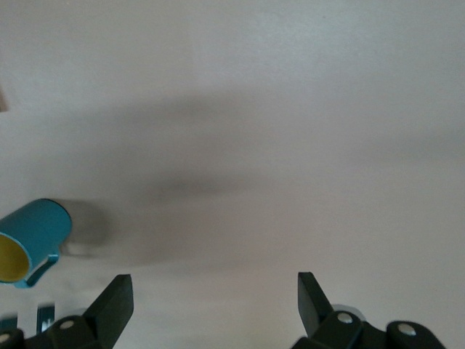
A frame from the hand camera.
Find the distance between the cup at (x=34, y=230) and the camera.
0.365m
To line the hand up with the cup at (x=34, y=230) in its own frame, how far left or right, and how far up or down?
Left by 0.249m, down by 0.036m
